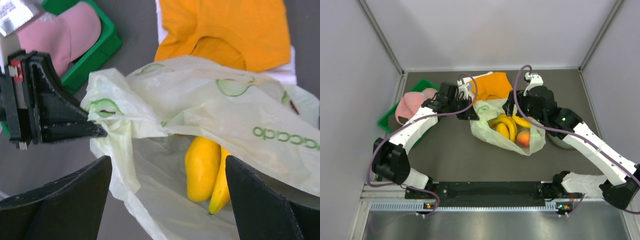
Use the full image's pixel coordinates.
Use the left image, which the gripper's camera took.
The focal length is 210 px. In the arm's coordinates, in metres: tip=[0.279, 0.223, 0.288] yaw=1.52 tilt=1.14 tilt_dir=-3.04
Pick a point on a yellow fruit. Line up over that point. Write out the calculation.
Yellow fruit: pixel (203, 165)
Where the gripper would land: (211, 174)
Gap right in the image: about -0.012 m
Gap up in the image: about 0.014 m
Image right, in the arm's axes = (cos(yaw), sin(yaw)) = (cos(1.52), sin(1.52)) = (0.051, 0.999)
Image up, in the arm's axes = (-sin(yaw), cos(yaw)) = (-0.999, 0.051)
Move = gap right * image right + gap up * image up = -0.012 * (0.051, 0.999) + 0.014 * (-0.999, 0.051) = (-0.015, -0.011) m
Goal = tip + move = (0.279, 0.223) + (-0.015, -0.011) = (0.264, 0.212) m
Distance to move = sqrt((-0.015)^2 + (-0.011)^2) = 0.019 m
Already lined up (within 0.02 m)? 0.019 < 0.02, so yes
